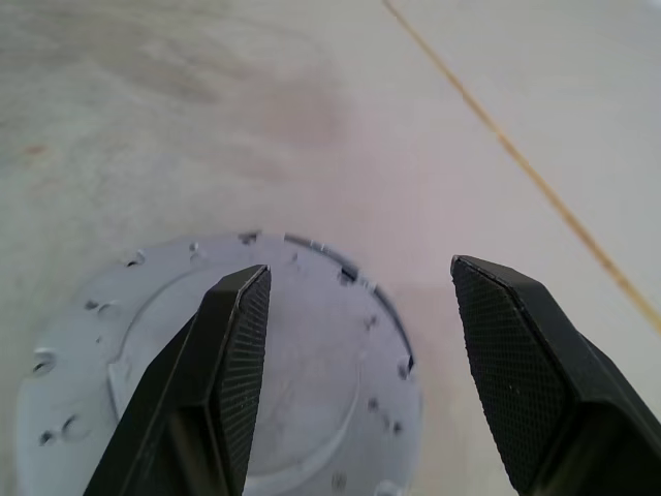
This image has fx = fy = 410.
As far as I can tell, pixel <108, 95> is twenty-one centimetres from the camera.
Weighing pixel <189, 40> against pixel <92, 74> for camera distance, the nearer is pixel <92, 74>.
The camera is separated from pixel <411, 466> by eleven centimetres.
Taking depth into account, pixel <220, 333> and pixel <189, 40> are twenty-five centimetres apart.
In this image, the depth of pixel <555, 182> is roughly twenty-three centimetres.
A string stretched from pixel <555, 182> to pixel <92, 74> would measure twenty-six centimetres.
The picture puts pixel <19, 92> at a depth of twenty centimetres.
